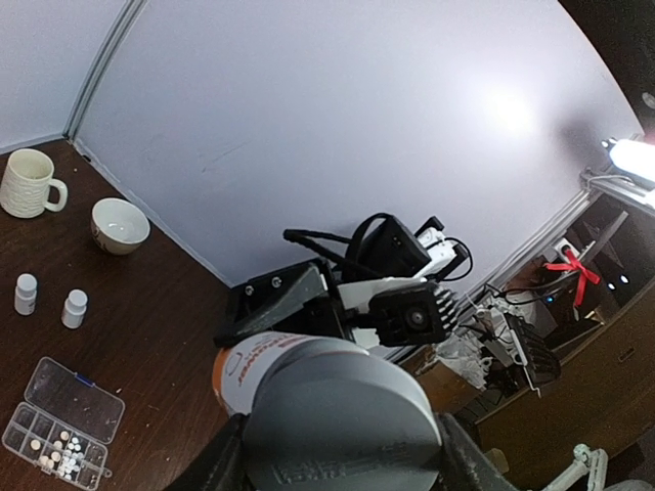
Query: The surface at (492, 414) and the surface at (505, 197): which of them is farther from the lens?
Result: The surface at (492, 414) is the farther one.
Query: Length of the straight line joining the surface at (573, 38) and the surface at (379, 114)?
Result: approx 466 mm
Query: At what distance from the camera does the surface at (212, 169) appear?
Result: Maybe 704 mm.
